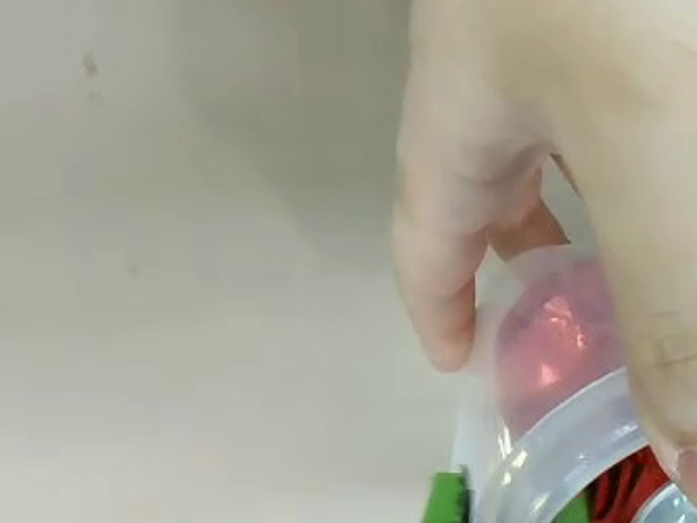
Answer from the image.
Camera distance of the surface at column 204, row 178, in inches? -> I'd estimate 12.2 in.
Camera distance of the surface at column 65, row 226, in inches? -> I'd estimate 12.2 in.
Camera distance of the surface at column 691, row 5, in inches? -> I'd estimate 4.4 in.
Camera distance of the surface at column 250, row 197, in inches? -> I'd estimate 12.4 in.
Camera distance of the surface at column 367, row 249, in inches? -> I'd estimate 13.0 in.
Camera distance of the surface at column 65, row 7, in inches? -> I'd estimate 10.8 in.
